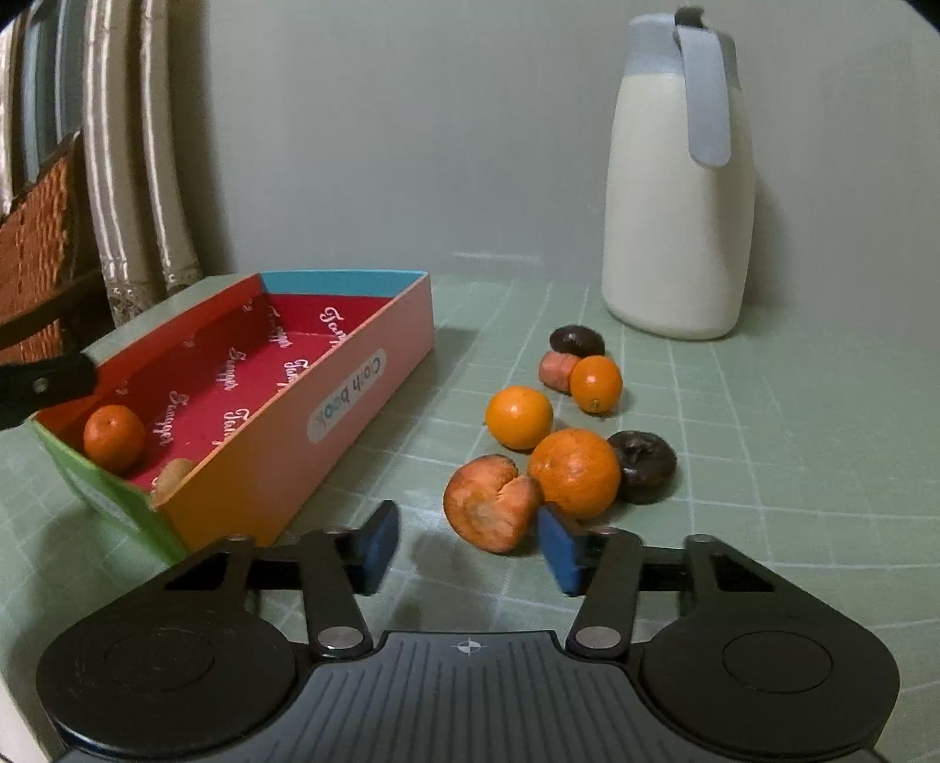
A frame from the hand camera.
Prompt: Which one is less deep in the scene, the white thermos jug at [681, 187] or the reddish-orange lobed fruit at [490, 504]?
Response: reddish-orange lobed fruit

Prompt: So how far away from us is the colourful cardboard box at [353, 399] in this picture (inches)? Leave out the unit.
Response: 8.8

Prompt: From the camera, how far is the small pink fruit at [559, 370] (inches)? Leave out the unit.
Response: 10.1

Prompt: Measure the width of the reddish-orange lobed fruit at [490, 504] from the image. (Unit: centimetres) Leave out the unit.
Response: 3.5

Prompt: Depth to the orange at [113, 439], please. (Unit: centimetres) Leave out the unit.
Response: 19.2

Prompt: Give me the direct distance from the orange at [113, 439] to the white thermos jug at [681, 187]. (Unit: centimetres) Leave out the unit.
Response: 39.9

